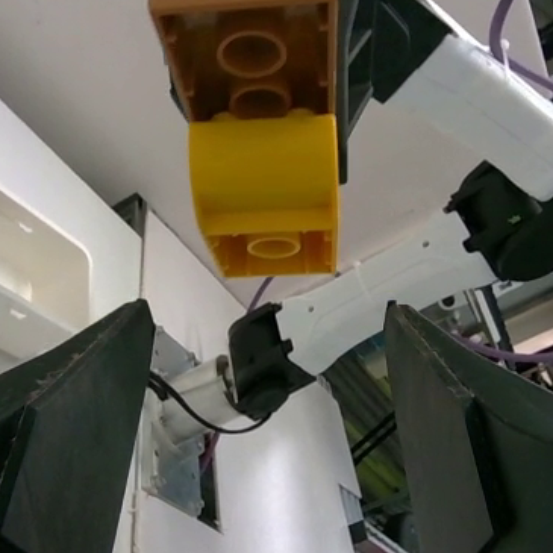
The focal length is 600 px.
Question: Estimate the camera's range to the yellow brick at (264, 188).
Answer: I'd say 12.4 centimeters.

